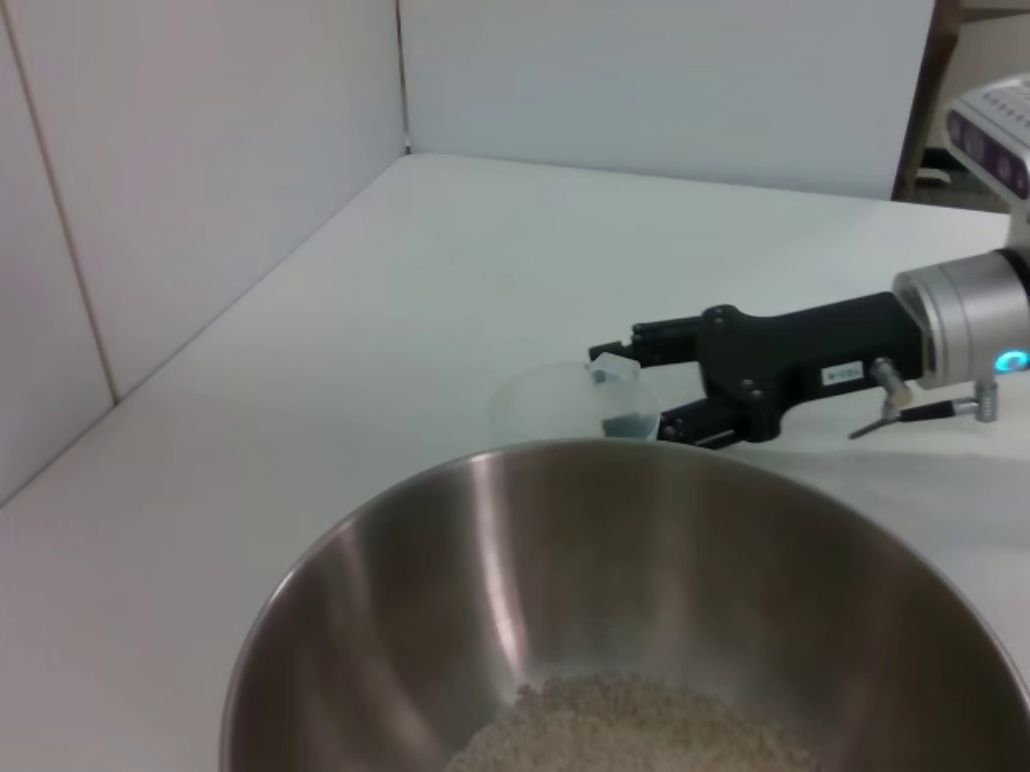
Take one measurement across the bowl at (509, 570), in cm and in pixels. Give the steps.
Actual size ≈ 21.0 cm
Opposite edges: (266, 605), (968, 605)
Size in the image = 968 − 266 = 702 px
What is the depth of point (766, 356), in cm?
44.2
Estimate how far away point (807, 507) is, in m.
0.343
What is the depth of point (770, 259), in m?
0.672
